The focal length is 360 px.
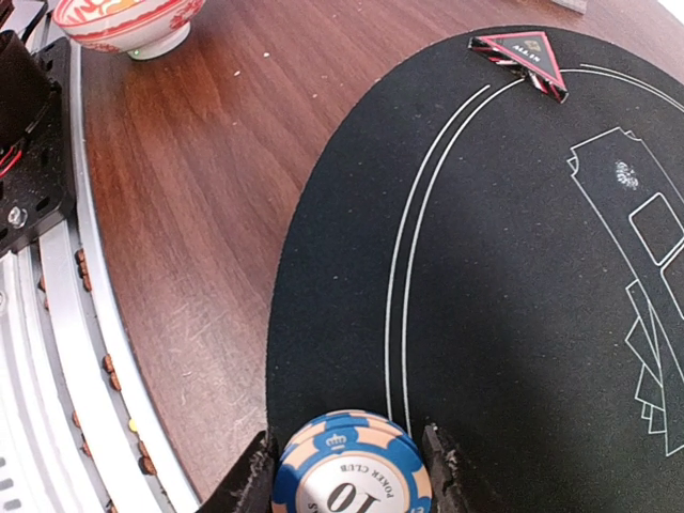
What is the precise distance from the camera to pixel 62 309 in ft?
0.448

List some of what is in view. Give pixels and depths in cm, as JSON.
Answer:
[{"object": "round black mat", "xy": [513, 322], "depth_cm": 13.7}]

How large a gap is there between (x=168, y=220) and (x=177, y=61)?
4.71 inches

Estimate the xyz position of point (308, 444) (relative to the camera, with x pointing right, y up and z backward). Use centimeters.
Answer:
(-1.0, -4.8, -8.2)

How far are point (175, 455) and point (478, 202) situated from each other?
16.9cm

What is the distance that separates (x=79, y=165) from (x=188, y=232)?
0.094 metres

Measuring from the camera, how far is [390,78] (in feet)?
0.604

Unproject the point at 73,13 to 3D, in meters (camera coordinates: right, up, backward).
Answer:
(-0.141, 0.123, -0.119)

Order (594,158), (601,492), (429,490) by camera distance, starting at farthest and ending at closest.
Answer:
1. (594,158)
2. (601,492)
3. (429,490)

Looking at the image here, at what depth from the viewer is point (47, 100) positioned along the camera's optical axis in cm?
16.7

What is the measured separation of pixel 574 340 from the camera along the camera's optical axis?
0.134 metres

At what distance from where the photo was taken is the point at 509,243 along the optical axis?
0.150m

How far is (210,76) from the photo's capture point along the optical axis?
188mm

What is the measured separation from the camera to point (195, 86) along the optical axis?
0.607 ft

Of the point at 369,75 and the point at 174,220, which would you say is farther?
the point at 369,75

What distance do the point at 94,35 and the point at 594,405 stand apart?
307 mm

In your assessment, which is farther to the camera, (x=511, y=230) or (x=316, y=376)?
(x=511, y=230)

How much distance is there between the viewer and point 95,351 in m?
0.131
